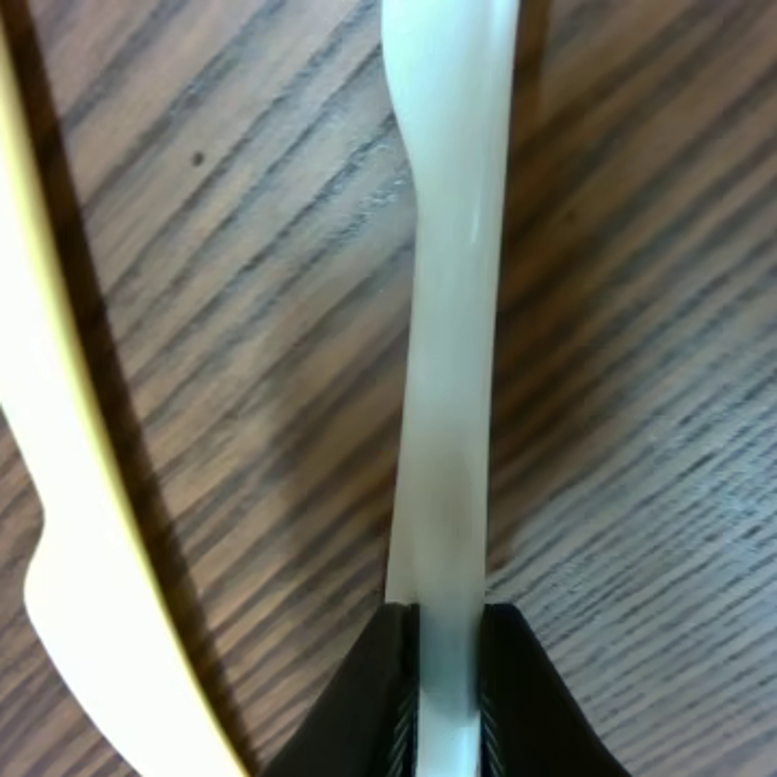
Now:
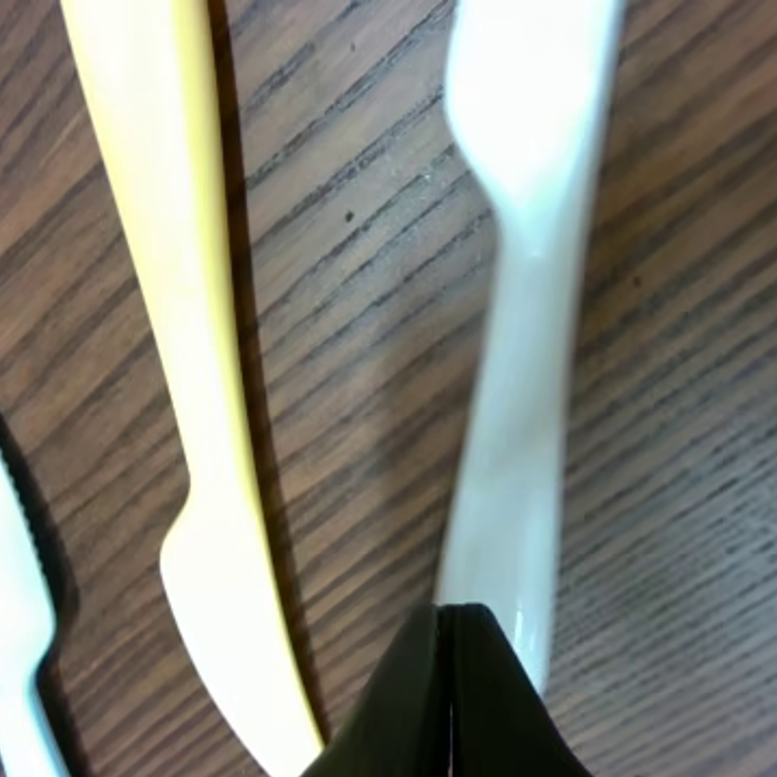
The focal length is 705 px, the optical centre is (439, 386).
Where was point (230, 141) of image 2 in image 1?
[29, 74]
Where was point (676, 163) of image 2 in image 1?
[610, 54]
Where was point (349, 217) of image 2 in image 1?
[199, 159]
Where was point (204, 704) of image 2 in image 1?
[111, 754]
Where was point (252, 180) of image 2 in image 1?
[68, 121]
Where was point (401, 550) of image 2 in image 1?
[317, 564]
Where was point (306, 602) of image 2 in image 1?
[213, 631]
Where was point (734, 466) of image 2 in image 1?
[709, 438]
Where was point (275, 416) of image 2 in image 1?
[145, 417]
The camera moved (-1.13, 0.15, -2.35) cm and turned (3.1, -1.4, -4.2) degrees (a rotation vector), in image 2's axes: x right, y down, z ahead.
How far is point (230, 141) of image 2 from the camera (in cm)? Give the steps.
Same point in image 1: (29, 74)
Lens distortion: small
With the camera's turn undone = (29, 74) rotated by (-3.1, 1.4, 4.2) degrees = (82, 95)
Shift in x = 82 - 230 = -148 px
Pixels from centre = 82 - 439 = -357 px
Depth = (focal length · move right - pixels from centre · move ahead) / shift = (705 · (-1.13) - (-357) · (-2.35)) / (-148) = (-796.65 - 838.95) / (-148) = -1635.6 / (-148) = 11.1 cm
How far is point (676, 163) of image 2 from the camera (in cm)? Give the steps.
Same point in image 1: (610, 54)
Lens distortion: small
With the camera's turn undone = (610, 54) rotated by (-3.1, 1.4, 4.2) degrees = (646, 111)
Shift in y = 111 - 163 = -52 px
Pixels from centre = 111 - 386 = -275 px
Depth = (focal length · move down - pixels from centre · move ahead) / shift = (705 · 0.15 - (-275) · (-2.35)) / (-52) = (105.75 - 646.25) / (-52) = -540.5 / (-52) = 10.4 cm
